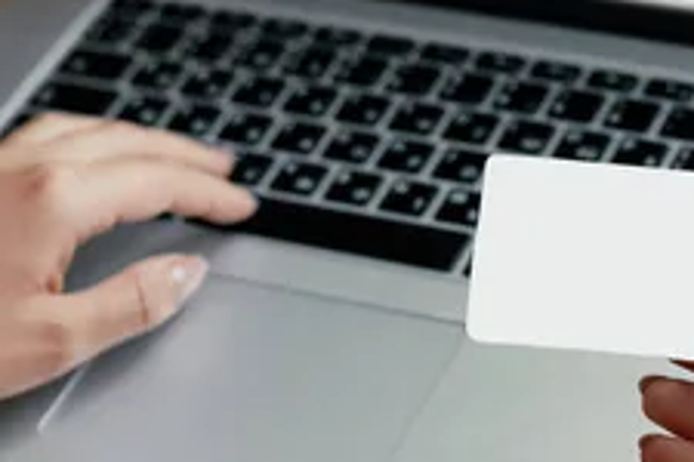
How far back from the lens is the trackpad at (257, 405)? roughly 90.9 cm
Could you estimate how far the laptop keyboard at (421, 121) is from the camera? roughly 97.9 cm
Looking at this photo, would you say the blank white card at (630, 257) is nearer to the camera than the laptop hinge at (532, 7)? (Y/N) Y
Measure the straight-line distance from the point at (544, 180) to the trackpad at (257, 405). roughly 11.8 cm
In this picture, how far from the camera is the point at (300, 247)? roughly 95.0 cm
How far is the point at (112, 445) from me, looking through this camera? roughly 90.3 cm
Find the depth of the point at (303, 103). roughly 99.4 cm
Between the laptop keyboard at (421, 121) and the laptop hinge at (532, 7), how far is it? roughly 5.8 cm
